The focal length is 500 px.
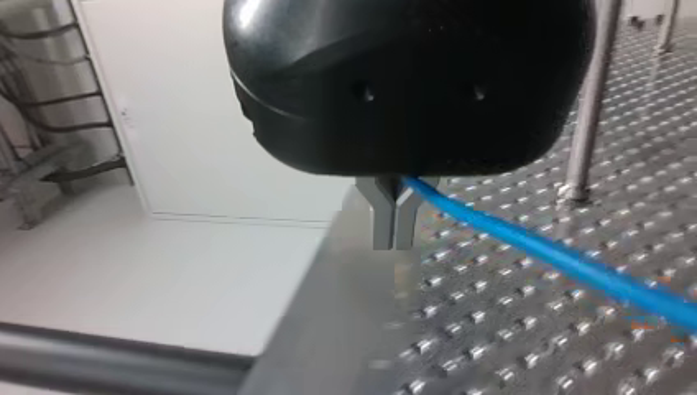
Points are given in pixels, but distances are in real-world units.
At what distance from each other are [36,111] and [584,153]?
188.9 cm

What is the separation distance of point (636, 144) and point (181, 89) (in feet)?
4.186

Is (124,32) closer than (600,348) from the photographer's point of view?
No

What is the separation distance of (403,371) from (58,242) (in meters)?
1.706

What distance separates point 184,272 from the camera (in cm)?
140.0

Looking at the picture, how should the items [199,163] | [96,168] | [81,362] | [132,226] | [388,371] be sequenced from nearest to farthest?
[388,371]
[81,362]
[199,163]
[132,226]
[96,168]

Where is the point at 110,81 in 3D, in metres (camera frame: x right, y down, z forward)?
(-0.690, -0.373, 1.423)

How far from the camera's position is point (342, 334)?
207 millimetres

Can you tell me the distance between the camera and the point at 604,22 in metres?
0.237

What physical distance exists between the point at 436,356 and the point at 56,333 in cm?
19.9

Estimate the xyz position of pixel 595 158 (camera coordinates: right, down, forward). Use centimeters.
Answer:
(15.5, -3.5, 32.3)

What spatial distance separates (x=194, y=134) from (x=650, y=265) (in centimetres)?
138.5

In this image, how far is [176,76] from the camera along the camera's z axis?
1.366 metres

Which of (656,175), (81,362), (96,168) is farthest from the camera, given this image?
(96,168)

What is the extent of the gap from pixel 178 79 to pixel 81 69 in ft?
1.776

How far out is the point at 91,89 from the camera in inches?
67.30

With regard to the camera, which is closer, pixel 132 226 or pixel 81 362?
pixel 81 362

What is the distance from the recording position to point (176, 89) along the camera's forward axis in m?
1.388

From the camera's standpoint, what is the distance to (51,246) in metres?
1.588

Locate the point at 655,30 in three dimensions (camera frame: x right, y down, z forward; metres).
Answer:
(0.355, -0.216, 0.591)

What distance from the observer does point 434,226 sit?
0.271 metres

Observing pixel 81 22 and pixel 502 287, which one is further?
pixel 81 22

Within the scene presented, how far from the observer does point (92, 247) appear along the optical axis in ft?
5.092
